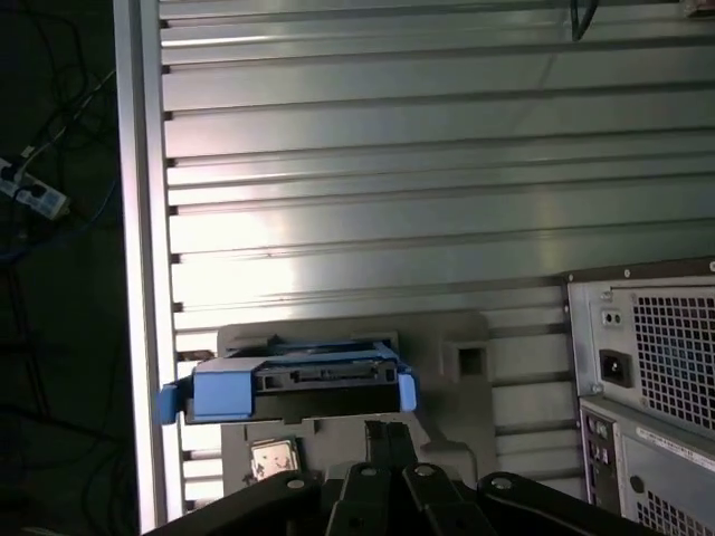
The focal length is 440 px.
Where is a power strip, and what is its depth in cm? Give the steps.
Location: (28, 195)
Edge pixels: (22, 203), (37, 179)
Apparent span = sqrt((37 - 22)**2 + (203 - 179)**2) = 28 px
Actual span ~ 7.1 cm
Depth = focal length * actual span / apparent span = 440 * 7.1 / 28 = 111.6 cm
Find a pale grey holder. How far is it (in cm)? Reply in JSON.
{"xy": [447, 402], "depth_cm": 35.4}
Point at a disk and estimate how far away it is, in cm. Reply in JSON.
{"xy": [296, 377], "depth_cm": 20.5}
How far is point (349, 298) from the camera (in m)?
0.36
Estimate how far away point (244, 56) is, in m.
0.37
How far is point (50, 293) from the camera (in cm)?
114.8
